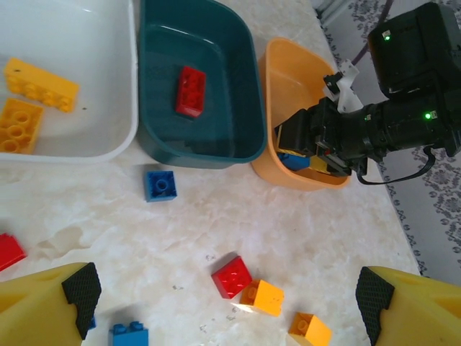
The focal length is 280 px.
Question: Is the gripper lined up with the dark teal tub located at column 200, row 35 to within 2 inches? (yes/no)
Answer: no

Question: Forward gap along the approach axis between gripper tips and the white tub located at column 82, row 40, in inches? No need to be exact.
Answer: 13

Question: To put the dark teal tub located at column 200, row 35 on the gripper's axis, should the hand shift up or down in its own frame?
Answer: up

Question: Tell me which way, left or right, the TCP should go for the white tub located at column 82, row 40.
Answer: left

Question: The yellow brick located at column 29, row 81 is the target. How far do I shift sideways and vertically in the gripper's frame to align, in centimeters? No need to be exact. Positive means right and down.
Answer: -20, -3

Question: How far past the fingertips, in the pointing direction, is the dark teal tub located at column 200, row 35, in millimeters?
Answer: 426

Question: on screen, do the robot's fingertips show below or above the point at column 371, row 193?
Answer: below

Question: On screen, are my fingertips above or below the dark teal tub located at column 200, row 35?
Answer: below

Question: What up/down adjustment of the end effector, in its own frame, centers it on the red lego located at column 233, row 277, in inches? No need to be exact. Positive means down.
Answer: 7

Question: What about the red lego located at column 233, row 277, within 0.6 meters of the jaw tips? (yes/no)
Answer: yes

